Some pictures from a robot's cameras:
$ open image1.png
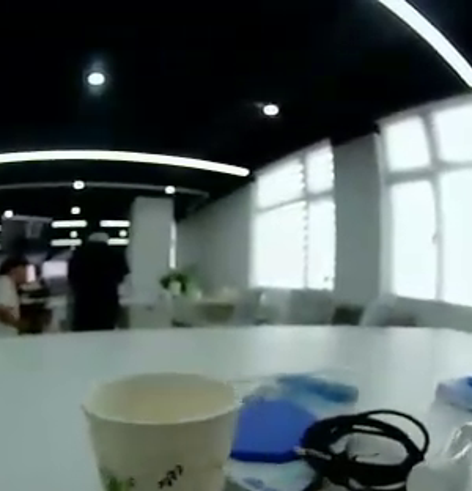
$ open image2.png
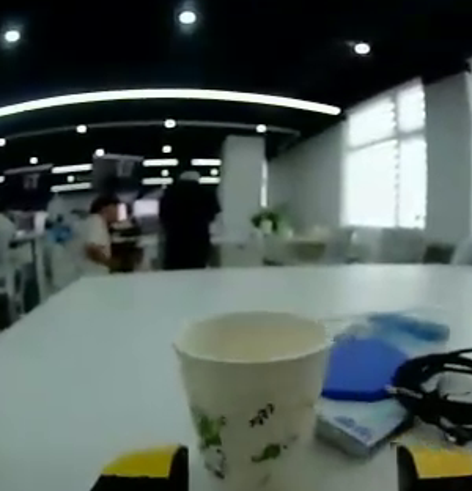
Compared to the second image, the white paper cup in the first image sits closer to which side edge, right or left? left
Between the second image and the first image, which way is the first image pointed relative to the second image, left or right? right
